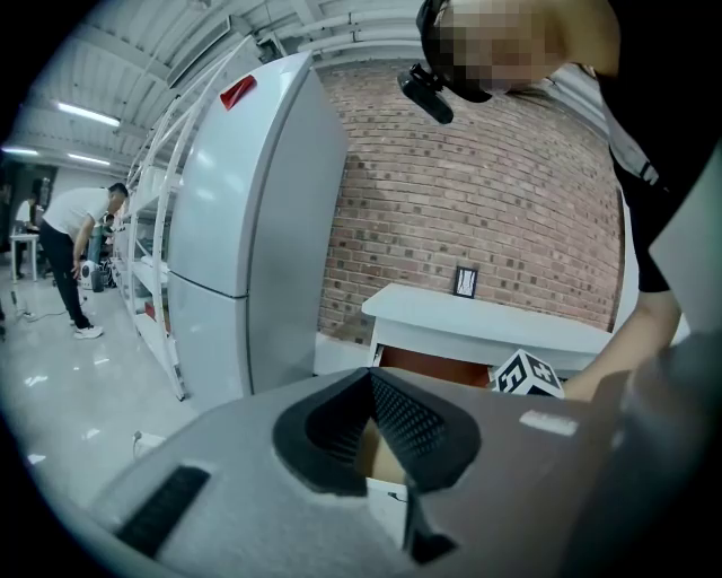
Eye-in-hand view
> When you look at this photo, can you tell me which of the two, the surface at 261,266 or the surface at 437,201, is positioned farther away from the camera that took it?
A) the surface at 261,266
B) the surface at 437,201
B) the surface at 437,201
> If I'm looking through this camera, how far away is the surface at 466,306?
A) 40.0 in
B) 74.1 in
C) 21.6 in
C) 21.6 in
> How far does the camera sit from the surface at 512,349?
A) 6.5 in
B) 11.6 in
B) 11.6 in
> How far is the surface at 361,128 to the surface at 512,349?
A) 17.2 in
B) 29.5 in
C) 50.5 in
C) 50.5 in
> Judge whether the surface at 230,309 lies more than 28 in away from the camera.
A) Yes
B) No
B) No
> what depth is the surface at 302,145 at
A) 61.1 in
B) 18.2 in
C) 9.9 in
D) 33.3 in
B) 18.2 in
